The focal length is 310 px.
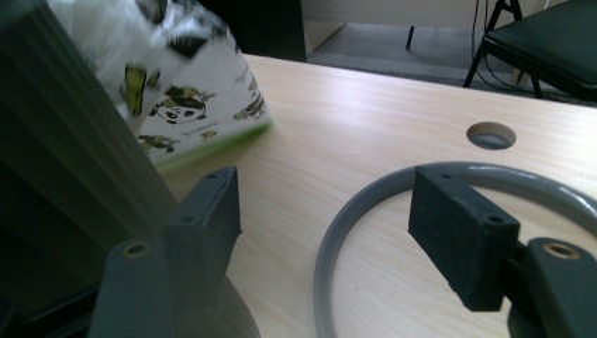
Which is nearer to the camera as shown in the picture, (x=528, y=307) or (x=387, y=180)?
(x=528, y=307)

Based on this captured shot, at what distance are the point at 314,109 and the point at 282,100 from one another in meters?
0.06

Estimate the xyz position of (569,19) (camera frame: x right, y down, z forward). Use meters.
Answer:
(0.799, -0.438, 0.896)

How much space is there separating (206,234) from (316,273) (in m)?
0.21

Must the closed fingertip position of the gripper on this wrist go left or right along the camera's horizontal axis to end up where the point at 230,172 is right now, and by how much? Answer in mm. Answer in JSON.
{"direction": "left", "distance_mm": 31}

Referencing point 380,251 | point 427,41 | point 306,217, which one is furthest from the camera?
point 427,41

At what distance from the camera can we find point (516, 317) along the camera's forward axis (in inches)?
2.60

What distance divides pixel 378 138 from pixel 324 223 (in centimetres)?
13.8

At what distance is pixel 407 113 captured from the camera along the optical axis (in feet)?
1.34

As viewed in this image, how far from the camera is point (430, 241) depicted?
9.2 centimetres

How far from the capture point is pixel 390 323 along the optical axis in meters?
0.24

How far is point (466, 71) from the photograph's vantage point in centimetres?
153.8

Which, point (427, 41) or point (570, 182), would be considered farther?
point (427, 41)

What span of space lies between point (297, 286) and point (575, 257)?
9.44 inches

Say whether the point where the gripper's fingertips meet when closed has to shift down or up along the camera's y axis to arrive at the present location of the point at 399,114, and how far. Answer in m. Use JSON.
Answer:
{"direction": "up", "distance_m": 0.078}

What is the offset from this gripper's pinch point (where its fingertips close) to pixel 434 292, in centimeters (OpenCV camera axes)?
(10.3, 9.5, 13.6)

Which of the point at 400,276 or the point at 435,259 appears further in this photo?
the point at 400,276

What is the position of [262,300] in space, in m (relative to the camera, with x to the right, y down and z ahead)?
(-0.032, 0.119, 0.274)

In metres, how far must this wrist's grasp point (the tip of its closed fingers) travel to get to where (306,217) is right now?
0.22

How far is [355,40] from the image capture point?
2015 millimetres

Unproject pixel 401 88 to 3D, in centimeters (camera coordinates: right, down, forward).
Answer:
(15.3, -11.8, 44.8)

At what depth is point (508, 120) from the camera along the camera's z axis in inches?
14.21

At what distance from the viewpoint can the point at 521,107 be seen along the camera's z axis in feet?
1.22

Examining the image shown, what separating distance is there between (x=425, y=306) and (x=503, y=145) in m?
0.21

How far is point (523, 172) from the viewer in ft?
0.93

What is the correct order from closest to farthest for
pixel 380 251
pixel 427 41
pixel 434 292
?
pixel 434 292 → pixel 380 251 → pixel 427 41

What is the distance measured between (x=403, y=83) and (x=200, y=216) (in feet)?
1.46
